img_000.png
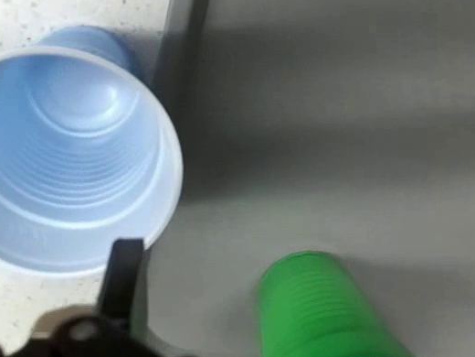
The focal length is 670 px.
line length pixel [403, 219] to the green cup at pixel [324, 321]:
10.2 centimeters.
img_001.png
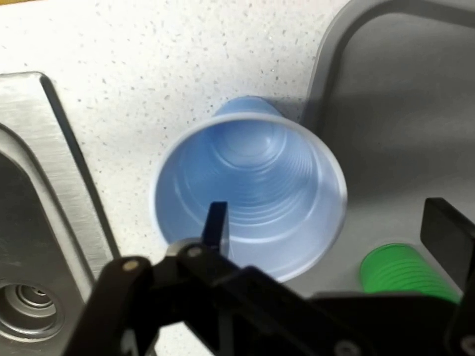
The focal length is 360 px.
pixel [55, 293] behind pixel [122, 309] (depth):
34.8 centimeters.
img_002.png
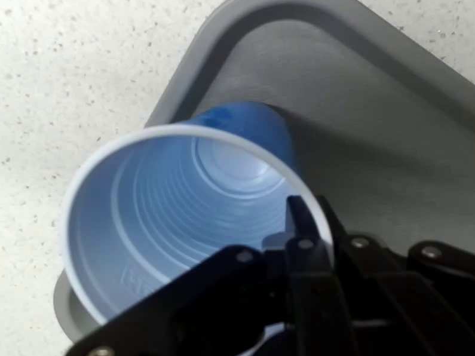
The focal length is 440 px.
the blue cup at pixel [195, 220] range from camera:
22.0 centimeters.
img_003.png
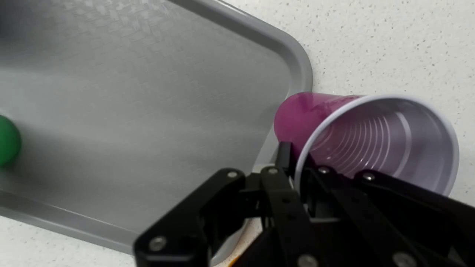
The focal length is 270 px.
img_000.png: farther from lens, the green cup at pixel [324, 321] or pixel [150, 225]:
The green cup at pixel [324, 321].
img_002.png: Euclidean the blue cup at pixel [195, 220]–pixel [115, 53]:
10.8 centimeters.
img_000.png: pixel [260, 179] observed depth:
38.0 centimeters.
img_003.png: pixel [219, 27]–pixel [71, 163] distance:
22.4 centimeters.
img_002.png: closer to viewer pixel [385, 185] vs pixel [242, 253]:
Pixel [242, 253].
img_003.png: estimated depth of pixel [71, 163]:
30.7 centimeters.
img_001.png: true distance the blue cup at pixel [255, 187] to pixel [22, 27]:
18.7 centimeters.
